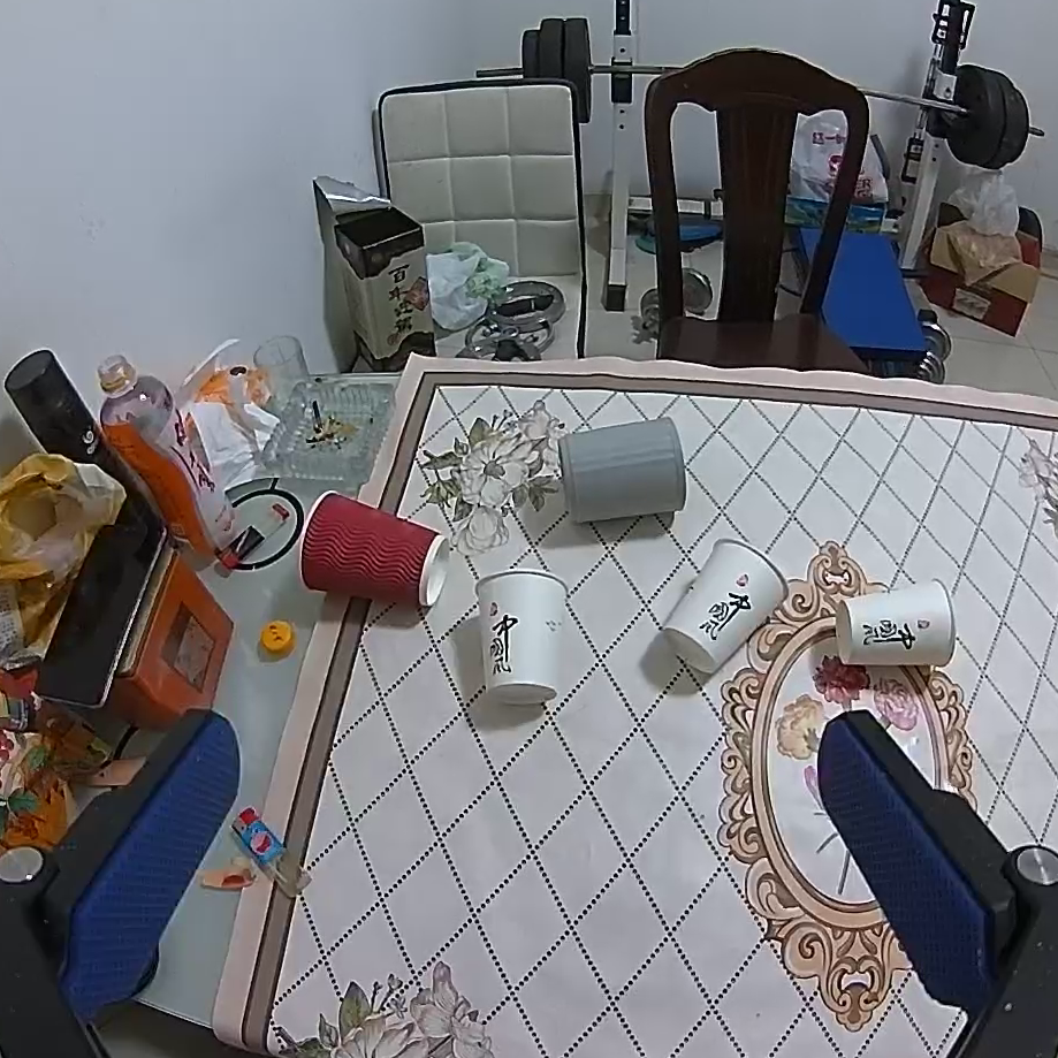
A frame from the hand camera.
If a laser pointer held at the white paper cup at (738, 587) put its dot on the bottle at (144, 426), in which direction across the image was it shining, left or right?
left
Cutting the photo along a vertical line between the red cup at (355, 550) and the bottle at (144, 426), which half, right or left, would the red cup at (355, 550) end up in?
right
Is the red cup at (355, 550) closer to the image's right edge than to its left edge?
no
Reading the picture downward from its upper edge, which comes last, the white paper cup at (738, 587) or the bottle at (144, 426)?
the white paper cup
